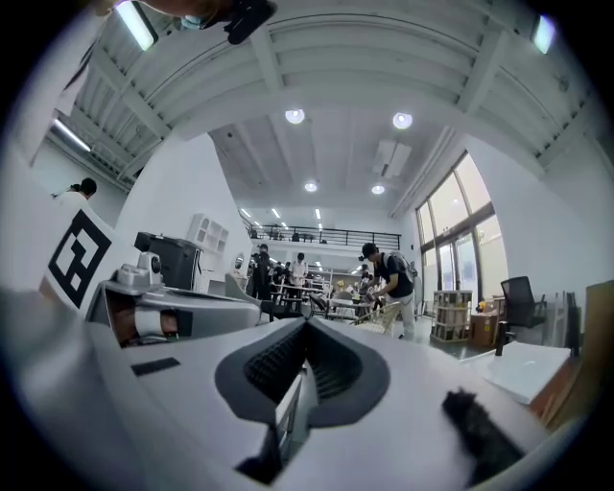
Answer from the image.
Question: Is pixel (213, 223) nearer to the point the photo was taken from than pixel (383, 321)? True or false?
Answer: False

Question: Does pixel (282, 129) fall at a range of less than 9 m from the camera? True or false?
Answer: True

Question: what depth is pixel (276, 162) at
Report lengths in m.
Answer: About 6.05 m

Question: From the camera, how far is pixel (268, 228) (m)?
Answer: About 7.45 m

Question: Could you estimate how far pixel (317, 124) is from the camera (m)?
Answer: About 4.06 m

